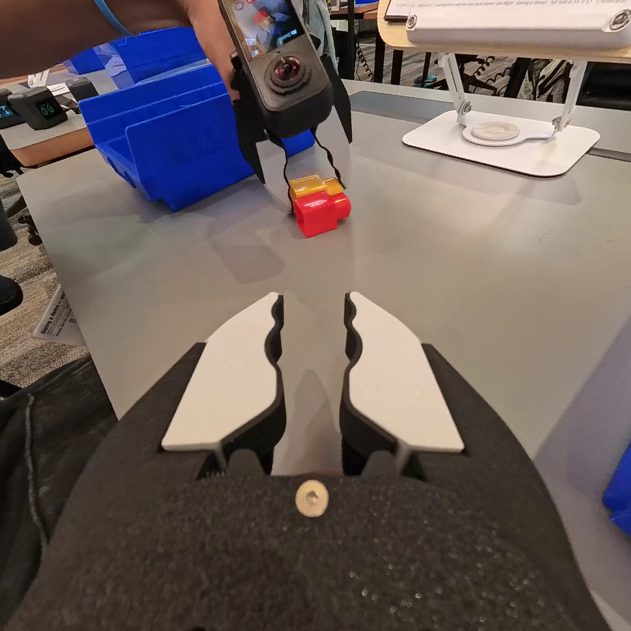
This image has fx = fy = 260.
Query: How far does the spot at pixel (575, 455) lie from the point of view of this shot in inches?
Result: 5.8
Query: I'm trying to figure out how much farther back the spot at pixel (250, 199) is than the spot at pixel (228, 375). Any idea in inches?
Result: 11.1
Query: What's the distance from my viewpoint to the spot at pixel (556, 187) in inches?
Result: 12.0
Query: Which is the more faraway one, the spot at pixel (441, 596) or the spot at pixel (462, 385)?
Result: spot at pixel (462, 385)
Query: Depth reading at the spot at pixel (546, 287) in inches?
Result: 8.6
